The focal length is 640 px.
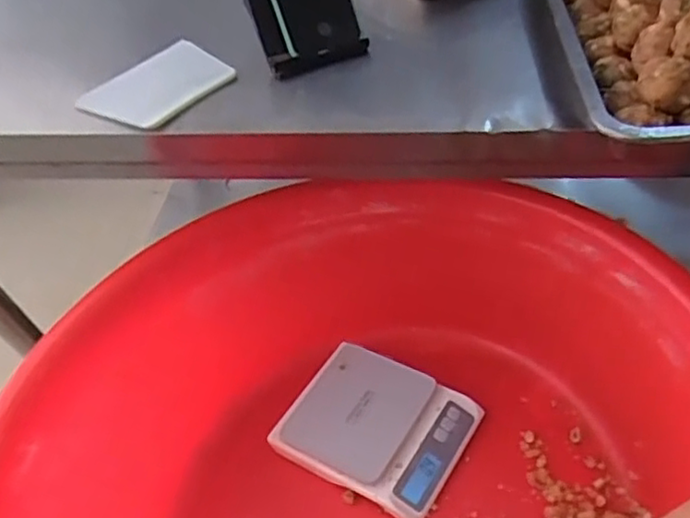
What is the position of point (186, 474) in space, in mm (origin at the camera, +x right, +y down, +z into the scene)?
(-163, 225, 683)

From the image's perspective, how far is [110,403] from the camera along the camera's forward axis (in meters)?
0.643

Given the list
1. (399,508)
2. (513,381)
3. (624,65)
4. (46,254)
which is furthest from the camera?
(46,254)

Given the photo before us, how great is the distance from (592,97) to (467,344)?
35.4 cm

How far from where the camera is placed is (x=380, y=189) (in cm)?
70.3

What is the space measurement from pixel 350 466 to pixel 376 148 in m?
0.319

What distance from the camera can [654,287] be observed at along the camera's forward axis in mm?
570

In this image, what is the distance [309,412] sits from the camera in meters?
0.696

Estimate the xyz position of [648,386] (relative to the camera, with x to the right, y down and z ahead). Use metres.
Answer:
(0.299, 0.126, 0.602)

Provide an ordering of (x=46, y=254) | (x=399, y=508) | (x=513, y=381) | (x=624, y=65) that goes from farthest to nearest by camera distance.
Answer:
(x=46, y=254), (x=513, y=381), (x=399, y=508), (x=624, y=65)

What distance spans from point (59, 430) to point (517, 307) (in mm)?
476

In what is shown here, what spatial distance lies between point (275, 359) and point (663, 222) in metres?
0.882

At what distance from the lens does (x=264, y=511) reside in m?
0.671

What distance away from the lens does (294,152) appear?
0.600m

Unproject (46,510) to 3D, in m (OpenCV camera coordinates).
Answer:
(-0.248, 0.211, 0.561)

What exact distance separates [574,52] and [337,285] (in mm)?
361

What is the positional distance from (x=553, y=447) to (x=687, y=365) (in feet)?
0.604

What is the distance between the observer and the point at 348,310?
0.771m

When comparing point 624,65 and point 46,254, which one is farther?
point 46,254

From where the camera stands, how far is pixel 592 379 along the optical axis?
66.5 cm

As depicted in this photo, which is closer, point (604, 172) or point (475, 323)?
point (604, 172)

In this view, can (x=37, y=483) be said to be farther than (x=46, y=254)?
No

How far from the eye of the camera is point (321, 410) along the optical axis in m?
0.700
